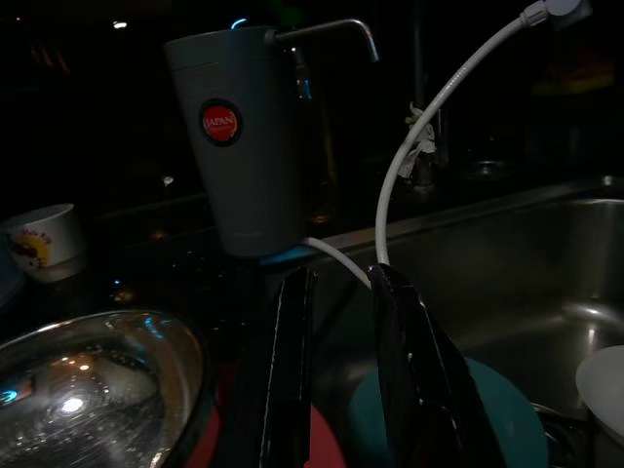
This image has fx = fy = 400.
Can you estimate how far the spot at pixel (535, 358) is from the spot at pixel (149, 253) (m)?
It comes to 0.534 m.
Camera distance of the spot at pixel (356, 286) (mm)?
Looks like 487 mm.
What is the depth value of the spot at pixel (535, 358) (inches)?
Looks like 20.2 in.
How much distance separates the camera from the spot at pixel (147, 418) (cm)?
Roughly 19.8 cm from the viewpoint.
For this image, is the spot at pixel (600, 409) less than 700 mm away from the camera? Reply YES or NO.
YES
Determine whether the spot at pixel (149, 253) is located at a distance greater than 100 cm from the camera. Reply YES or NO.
NO
